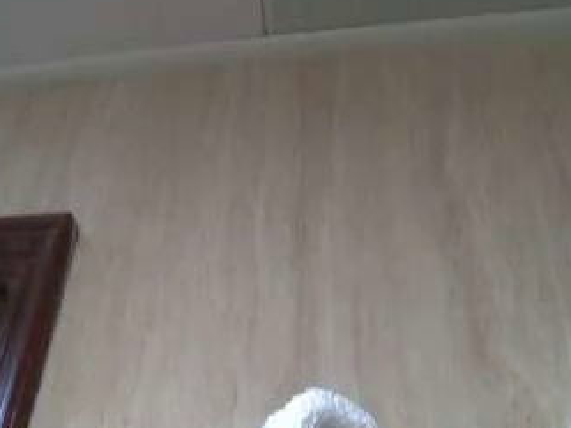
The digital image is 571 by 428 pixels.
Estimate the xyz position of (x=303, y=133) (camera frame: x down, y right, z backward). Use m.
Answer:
(-0.068, 0.019, -0.667)

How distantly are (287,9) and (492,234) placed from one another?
1.034 feet

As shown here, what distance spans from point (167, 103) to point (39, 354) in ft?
0.959

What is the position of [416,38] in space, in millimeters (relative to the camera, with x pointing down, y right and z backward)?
(-158, 156, -722)

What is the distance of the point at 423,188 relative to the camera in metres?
0.609

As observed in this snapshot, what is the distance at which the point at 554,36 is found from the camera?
707 millimetres

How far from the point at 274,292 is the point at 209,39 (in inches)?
11.80

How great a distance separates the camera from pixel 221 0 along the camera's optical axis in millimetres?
707

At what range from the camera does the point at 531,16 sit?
0.707m

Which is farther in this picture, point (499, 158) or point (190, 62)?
point (190, 62)

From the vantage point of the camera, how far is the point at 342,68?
71.8cm

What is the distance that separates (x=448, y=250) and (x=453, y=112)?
5.91 inches

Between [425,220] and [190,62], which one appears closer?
[425,220]

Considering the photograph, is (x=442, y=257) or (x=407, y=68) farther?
(x=407, y=68)

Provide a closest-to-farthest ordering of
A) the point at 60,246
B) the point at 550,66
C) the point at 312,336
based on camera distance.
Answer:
the point at 312,336, the point at 60,246, the point at 550,66

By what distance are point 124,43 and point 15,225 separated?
0.780 feet

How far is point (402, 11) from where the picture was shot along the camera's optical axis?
0.710 meters

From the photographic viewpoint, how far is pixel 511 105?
66.0cm

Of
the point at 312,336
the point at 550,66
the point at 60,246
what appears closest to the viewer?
the point at 312,336

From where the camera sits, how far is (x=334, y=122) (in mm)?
672

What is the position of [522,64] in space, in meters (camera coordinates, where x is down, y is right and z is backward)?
(-0.127, 0.270, -0.691)

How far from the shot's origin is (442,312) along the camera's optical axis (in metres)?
0.528

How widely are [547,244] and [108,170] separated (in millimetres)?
471
